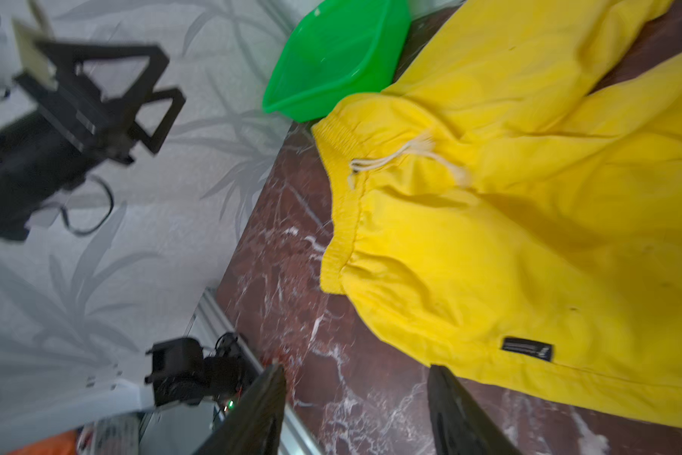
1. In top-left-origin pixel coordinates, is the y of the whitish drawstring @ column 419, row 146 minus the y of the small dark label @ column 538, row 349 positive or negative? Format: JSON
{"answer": "negative"}
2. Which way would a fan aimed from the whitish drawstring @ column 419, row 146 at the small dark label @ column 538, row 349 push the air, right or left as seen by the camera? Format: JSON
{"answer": "right"}
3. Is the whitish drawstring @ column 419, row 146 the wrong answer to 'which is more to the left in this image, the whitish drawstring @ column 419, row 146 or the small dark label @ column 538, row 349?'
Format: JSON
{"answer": "no"}
